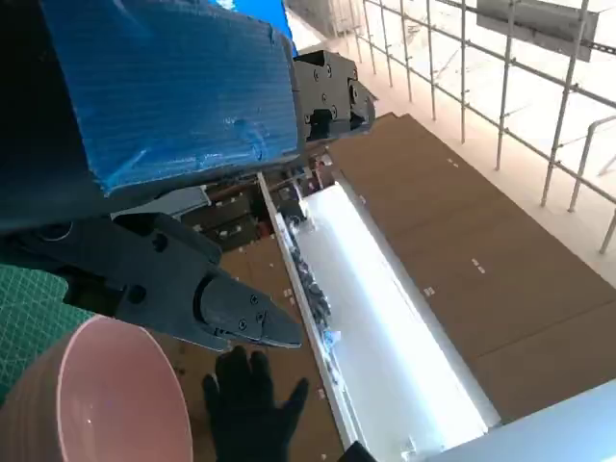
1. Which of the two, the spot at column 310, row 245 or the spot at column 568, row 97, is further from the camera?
The spot at column 310, row 245.
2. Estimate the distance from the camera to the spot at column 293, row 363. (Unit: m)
2.23 metres.
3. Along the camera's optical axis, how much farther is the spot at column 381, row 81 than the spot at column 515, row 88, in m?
1.69 metres.
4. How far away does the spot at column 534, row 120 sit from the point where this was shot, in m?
2.73 metres.
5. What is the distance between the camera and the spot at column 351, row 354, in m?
2.41 metres.
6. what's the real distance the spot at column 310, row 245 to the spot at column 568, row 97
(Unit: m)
2.00 metres.
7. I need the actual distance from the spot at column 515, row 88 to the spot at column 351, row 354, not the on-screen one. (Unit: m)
2.27 metres.
